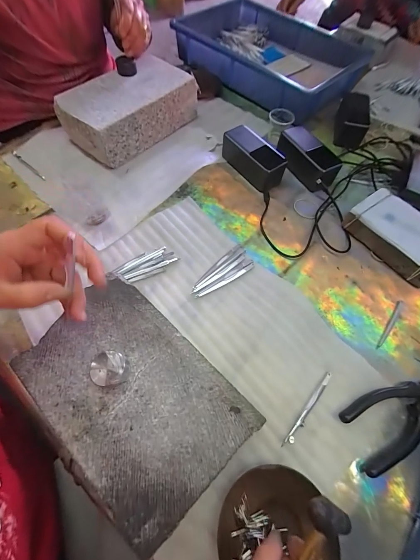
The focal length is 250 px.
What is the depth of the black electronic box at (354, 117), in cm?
54.4
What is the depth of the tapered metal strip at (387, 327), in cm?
35.7
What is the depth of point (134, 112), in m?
0.463
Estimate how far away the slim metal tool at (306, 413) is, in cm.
30.3
